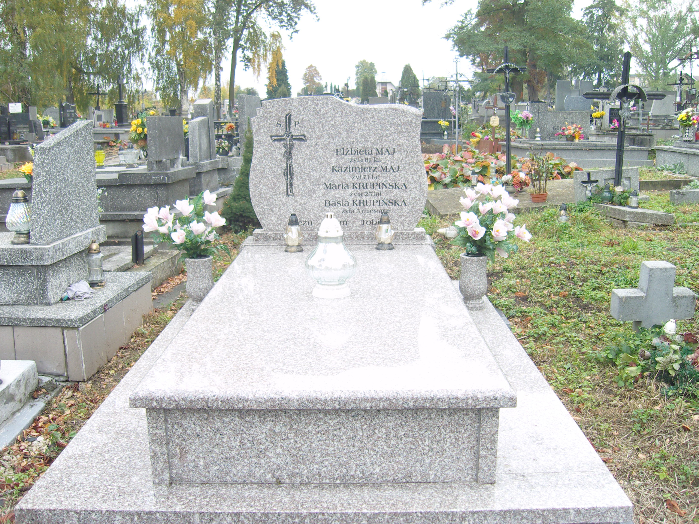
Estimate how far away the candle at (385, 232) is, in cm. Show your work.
Endpoints: (384, 211), (384, 250)
Real size: about 21.4 cm
Size in the image = 250 - 211 = 39 px
Focal length: about 690 px
Depth = focal length * real size / size in the image = 690 * 21.4 / 39 = 378.6 cm
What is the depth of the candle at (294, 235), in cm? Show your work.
Endpoints: (293, 213), (293, 252)
Real size: about 21.9 cm
Size in the image = 252 - 213 = 39 px
Depth = focal length * real size / size in the image = 690 * 21.9 / 39 = 387.5 cm
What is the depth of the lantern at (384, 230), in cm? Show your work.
Endpoints: (385, 210), (384, 250)
Real size: about 21.6 cm
Size in the image = sqrt((385 - 384)^2 + (250 - 210)^2) = 40 px
Depth = focal length * real size / size in the image = 690 * 21.6 / 40 = 372.6 cm
